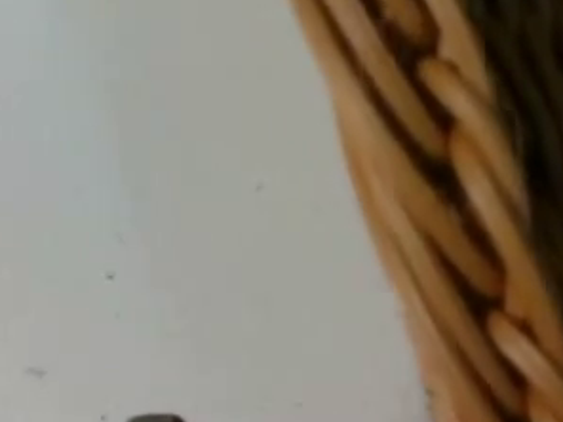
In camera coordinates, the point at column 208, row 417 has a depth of 189 millimetres.
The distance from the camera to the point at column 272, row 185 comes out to 194 millimetres.
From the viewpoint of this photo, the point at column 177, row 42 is 195 millimetres away.
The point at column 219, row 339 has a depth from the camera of 190 millimetres.
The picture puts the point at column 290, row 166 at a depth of 195 millimetres.
